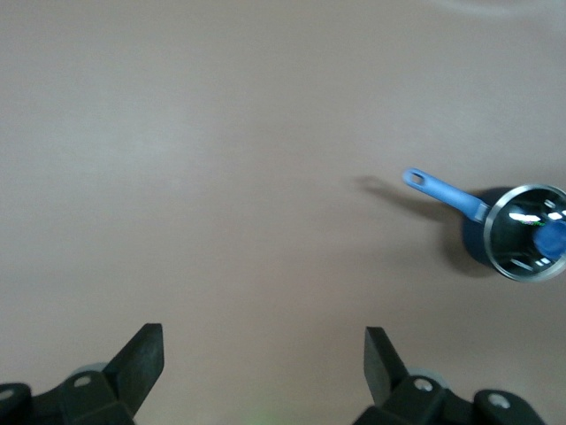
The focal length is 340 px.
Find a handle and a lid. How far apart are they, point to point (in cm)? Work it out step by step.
Handle: pixel (417, 179), depth ≈ 57.6 cm
Lid: pixel (523, 250), depth ≈ 58.6 cm
Offset across the image ≈ 22.4 cm
Depth offset = 58.6 - 57.6 = 1.0 cm
Total distance = sqrt(offset across the image^2 + depth offset^2) = sqrt(22.4^2 + 1.0^2) = 22.4 cm
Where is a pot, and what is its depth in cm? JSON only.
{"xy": [514, 226], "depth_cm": 58.2}
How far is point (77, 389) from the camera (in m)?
0.101
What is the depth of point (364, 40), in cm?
61.4
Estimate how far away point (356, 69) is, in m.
0.619
